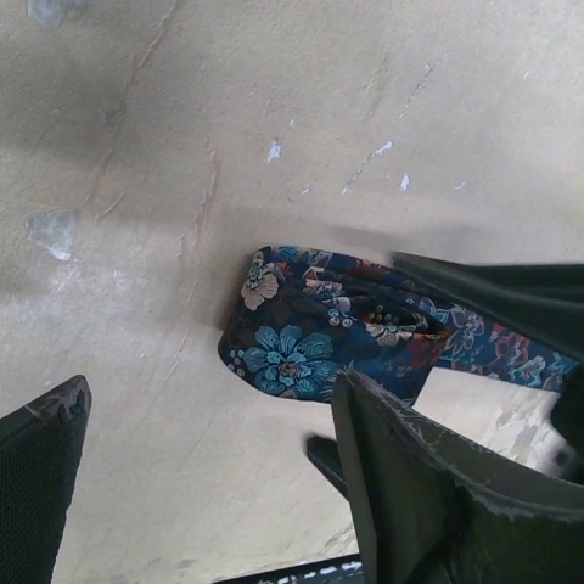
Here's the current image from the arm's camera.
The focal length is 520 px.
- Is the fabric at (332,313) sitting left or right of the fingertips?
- Right
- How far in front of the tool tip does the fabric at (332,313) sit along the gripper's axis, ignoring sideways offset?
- 3.9 centimetres
